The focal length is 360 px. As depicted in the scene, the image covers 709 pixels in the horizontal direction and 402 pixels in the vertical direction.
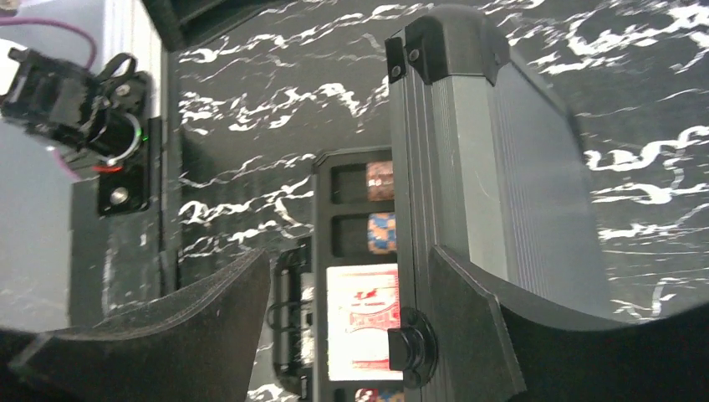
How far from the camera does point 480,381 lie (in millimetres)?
91

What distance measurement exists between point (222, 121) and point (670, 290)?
0.53m

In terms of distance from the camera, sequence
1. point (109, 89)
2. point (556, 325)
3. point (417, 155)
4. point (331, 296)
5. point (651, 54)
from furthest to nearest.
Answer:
point (109, 89), point (651, 54), point (331, 296), point (417, 155), point (556, 325)

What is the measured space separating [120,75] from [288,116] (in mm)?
238

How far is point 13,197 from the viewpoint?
1.563 feet

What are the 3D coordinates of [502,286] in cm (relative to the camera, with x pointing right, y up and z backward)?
(3.9, -2.2, -9.5)

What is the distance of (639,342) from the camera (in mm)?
43

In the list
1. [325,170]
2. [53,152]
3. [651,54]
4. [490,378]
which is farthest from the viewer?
[53,152]

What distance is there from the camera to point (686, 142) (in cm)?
38.1

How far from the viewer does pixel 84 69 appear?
0.40 metres

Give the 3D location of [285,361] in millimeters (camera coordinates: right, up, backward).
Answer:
(-73, -165, -380)

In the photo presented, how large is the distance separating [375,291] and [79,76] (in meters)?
0.39

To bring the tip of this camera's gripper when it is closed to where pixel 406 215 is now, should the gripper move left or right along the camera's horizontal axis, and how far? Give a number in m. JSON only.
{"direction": "right", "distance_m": 0.024}

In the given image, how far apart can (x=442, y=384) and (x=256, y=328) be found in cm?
7.2

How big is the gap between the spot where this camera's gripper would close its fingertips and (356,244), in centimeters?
19.7

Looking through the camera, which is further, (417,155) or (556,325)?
(417,155)

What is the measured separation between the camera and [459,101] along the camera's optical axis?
0.501 ft

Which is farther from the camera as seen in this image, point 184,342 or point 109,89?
point 109,89

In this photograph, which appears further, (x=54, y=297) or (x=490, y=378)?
(x=54, y=297)

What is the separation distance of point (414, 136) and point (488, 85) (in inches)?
1.61

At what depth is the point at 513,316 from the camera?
73 mm

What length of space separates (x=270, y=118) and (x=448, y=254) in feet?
1.24

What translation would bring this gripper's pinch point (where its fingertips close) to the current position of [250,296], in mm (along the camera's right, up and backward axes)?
(-33, -11, 29)

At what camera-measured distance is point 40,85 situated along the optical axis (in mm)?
348

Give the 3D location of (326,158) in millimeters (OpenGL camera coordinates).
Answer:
(-30, 47, -375)

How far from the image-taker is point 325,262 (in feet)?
1.11

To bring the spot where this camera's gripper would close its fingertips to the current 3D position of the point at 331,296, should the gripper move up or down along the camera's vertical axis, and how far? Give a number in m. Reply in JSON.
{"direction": "down", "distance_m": 0.059}
